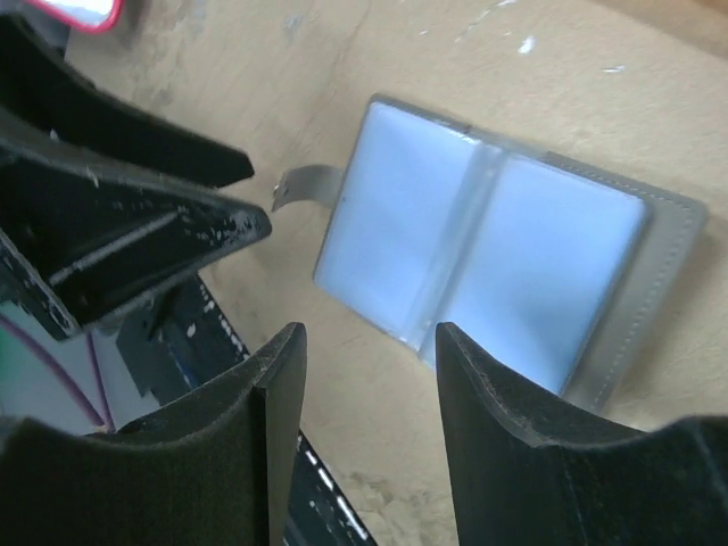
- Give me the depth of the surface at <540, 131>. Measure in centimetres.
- Approx. 19.2 cm
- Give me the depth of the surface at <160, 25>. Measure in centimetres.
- Approx. 39.2 cm
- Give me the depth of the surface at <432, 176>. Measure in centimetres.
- Approx. 21.1 cm
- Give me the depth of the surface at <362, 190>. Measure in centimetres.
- Approx. 23.7 cm
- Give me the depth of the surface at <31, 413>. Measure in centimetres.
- Approx. 59.9 cm
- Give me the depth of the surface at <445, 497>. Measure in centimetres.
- Approx. 22.4 cm
